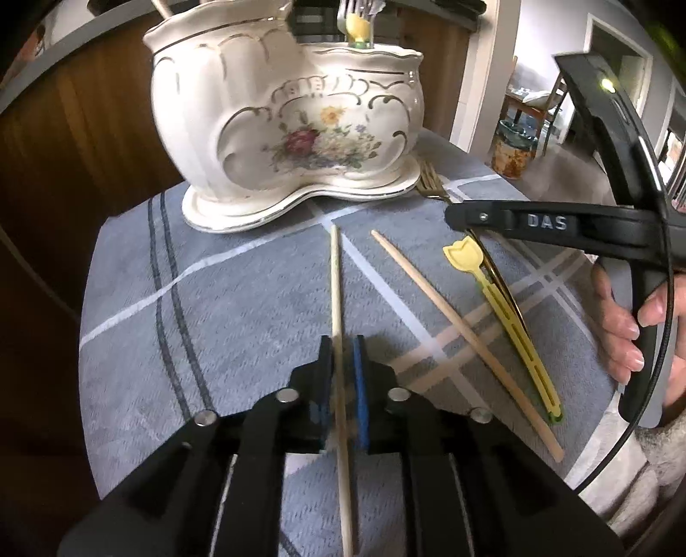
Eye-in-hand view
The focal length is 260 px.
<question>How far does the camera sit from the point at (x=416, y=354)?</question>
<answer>About 0.130 metres.</answer>
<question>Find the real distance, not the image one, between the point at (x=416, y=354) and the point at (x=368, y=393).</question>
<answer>~0.056 metres</answer>
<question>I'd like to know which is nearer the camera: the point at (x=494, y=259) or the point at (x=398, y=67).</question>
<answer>The point at (x=398, y=67), I think.</answer>
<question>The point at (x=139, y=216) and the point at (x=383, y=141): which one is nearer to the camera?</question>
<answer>The point at (x=383, y=141) is nearer.</answer>
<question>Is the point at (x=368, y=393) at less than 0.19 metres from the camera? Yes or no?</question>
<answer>yes</answer>
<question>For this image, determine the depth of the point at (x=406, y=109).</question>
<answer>It's about 0.127 metres away.</answer>
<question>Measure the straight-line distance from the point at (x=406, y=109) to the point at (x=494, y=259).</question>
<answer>That's roughly 0.120 metres.</answer>
